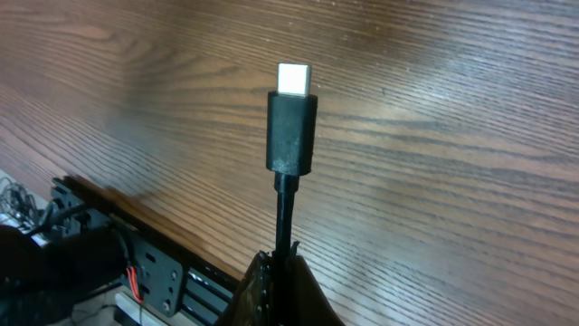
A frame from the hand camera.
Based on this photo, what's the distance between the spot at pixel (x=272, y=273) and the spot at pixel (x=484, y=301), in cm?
about 21 cm

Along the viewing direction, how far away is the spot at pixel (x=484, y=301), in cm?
about 21 cm

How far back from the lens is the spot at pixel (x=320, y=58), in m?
about 0.24 m

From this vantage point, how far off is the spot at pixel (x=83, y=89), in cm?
about 38 cm

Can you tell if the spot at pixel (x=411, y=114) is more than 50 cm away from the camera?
no

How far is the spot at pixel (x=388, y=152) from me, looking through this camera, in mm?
about 228 mm

